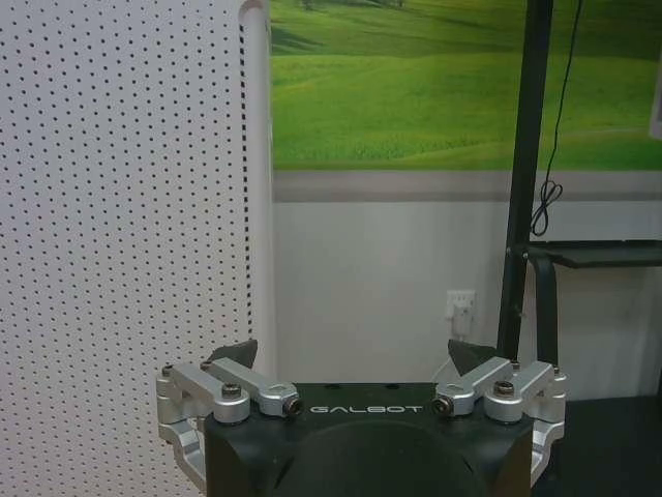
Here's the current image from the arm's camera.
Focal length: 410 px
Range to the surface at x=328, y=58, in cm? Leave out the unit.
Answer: 102.7
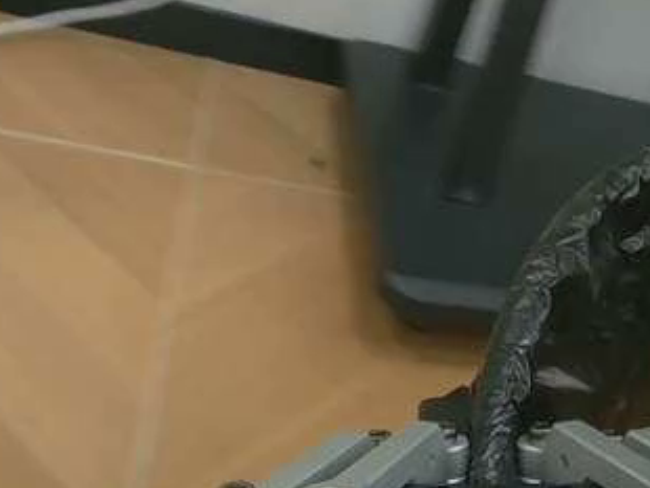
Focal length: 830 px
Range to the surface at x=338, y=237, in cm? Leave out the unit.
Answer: 77.6
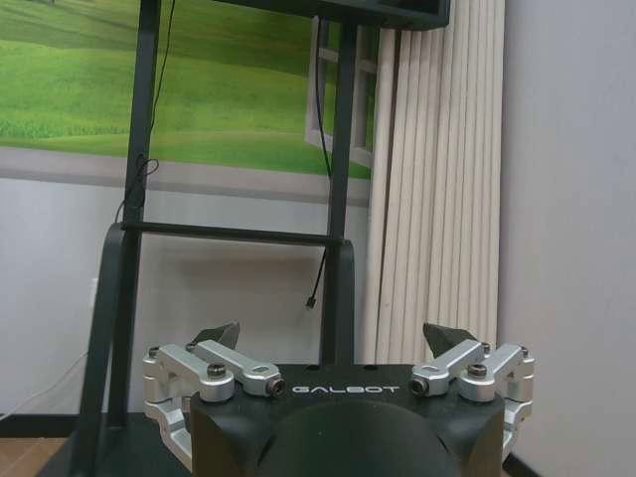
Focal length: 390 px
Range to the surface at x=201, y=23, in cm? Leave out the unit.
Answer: 111.2
